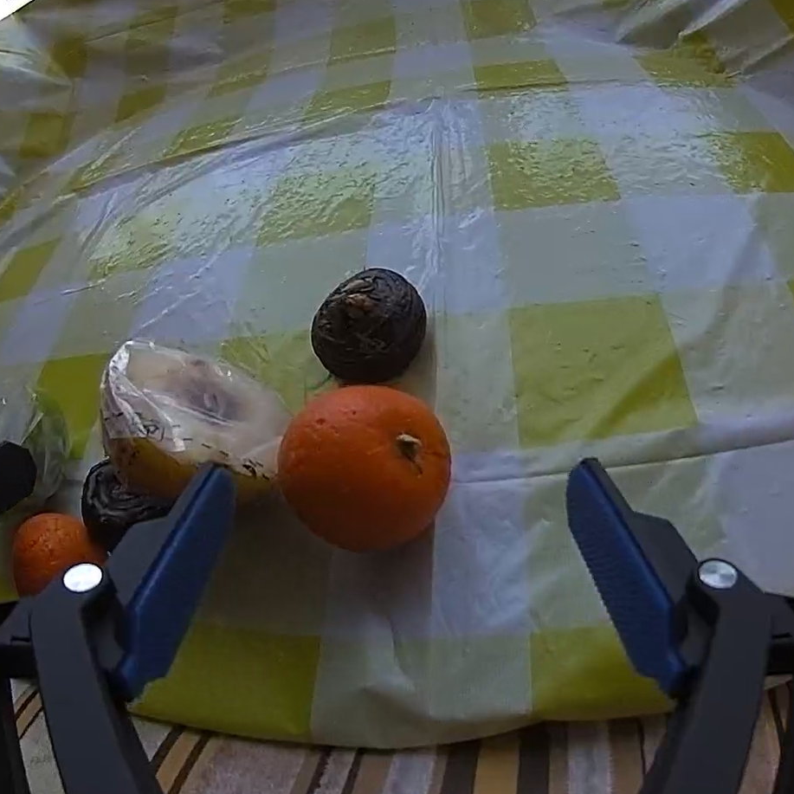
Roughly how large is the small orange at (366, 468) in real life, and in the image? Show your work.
Actual size ≈ 4.2 cm
Opposite edges: (279, 468), (449, 468)
Size in the image = 449 - 279 = 170 px
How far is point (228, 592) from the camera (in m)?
0.142
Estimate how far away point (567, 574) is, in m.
0.126
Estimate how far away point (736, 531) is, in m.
0.120
